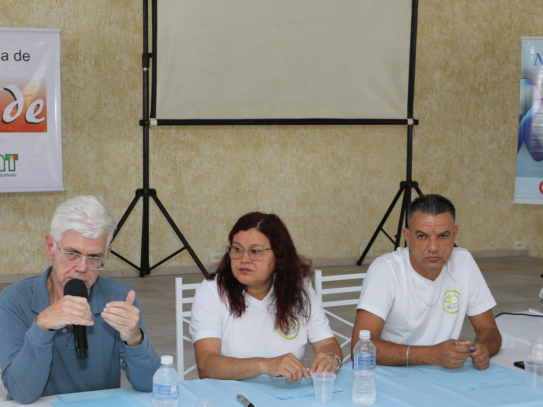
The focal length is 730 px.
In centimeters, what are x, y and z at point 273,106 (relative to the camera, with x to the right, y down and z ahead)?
(1, -77, 584)

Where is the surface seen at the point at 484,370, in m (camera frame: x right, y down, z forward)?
(0.65, 0.51, 2.20)

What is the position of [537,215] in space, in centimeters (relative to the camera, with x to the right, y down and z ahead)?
(251, 12, 691)

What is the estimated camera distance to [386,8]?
237 inches

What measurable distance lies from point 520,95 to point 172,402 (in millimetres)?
5288

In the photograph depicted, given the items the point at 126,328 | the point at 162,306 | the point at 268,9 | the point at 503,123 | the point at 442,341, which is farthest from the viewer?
the point at 503,123

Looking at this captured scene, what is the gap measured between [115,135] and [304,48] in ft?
5.44

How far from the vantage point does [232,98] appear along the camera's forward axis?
5.70 meters

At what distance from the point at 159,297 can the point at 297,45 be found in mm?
2337

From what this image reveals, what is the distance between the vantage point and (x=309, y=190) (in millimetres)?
6128

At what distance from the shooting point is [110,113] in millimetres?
5487

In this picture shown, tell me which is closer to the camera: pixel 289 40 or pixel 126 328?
pixel 126 328

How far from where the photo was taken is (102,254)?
1925 mm

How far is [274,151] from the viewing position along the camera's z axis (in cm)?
599

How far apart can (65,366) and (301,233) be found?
4.29 meters

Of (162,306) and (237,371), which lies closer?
(237,371)

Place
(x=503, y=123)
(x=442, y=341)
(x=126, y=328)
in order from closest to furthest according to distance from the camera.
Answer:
(x=126, y=328)
(x=442, y=341)
(x=503, y=123)

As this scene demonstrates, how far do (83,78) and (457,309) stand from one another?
12.3 ft

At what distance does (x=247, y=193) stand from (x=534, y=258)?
285cm

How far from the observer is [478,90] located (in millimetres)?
6624

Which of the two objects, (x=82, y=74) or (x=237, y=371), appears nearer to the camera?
(x=237, y=371)

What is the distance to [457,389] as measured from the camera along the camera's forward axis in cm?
200

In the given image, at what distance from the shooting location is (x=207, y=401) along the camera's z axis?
5.42 feet
